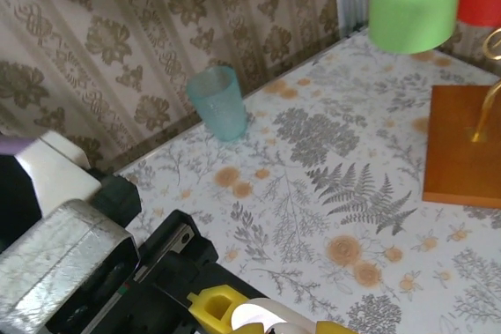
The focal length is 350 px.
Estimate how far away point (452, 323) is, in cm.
34.2
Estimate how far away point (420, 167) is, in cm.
46.3
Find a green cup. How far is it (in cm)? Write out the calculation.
Pixel: (406, 26)
Opposite edges: (369, 26), (454, 26)
Apparent span = 454 - 369 = 85 px
Actual span ≈ 8.0 cm
Distance from the camera = focal length · actual span / apparent span = 350 · 8.0 / 85 = 32.9 cm
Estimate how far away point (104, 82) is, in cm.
55.8
